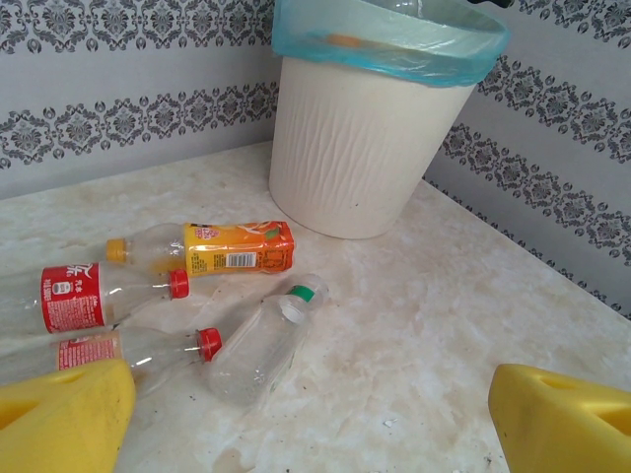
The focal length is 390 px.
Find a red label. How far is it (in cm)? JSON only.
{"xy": [71, 295], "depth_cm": 33.8}
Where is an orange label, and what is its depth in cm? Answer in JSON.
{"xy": [248, 246], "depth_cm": 43.7}
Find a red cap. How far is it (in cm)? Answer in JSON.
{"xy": [178, 278], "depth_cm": 39.8}
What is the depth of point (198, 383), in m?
0.365
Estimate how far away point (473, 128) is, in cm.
72.9
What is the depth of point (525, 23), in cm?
61.3
